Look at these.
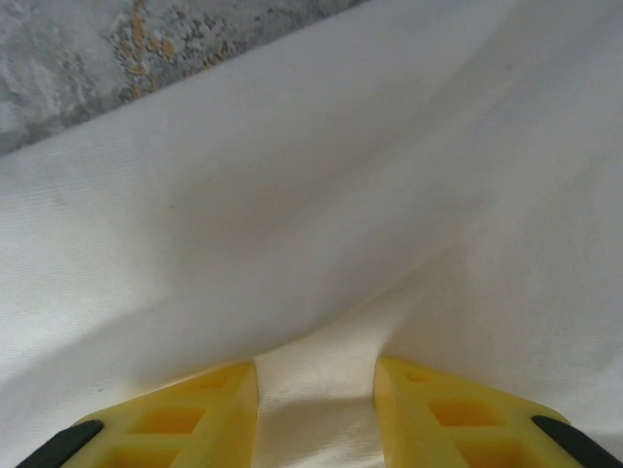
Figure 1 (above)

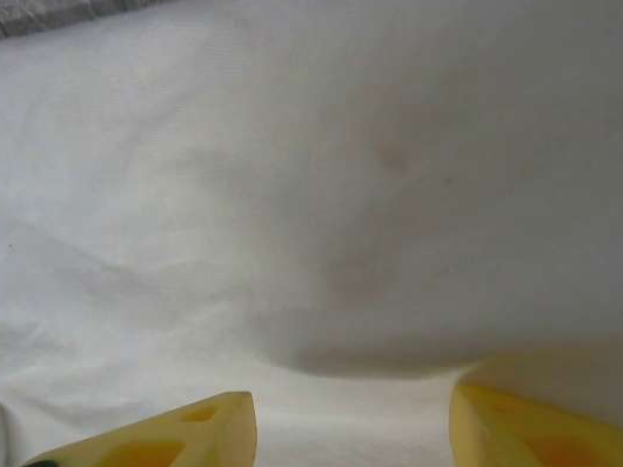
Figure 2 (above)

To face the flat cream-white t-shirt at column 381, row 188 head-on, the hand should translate 0.2 inches right and 1.6 inches up.
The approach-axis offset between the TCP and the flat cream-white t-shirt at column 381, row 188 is 0.8 inches.
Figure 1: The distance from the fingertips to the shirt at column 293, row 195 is 1.8 inches.
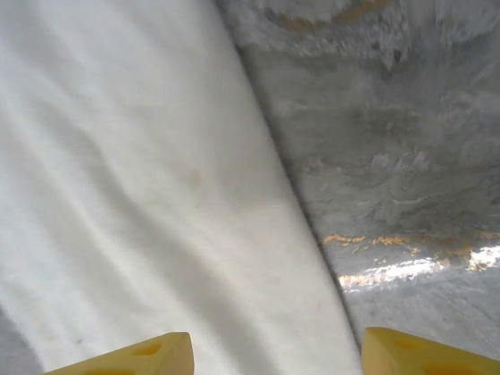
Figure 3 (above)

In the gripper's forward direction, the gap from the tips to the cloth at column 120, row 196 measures 3.0 inches.
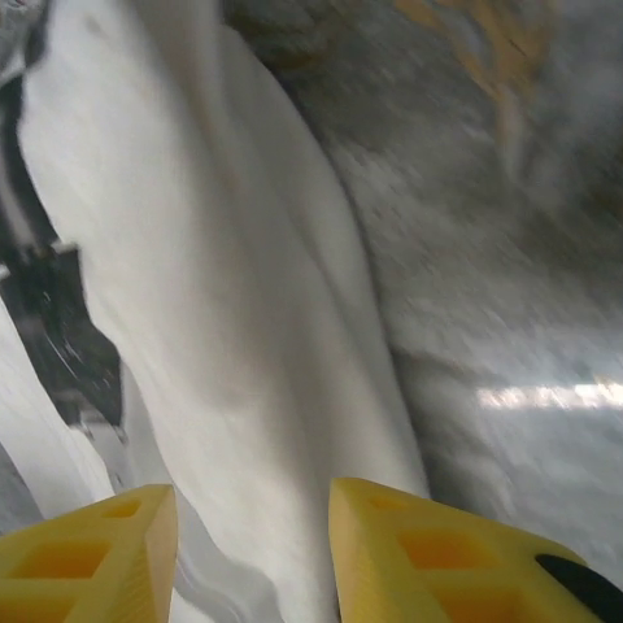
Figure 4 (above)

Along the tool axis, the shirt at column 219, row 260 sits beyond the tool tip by 0.9 inches.
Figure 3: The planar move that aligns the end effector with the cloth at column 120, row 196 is 2.7 inches left and 0.5 inches up.
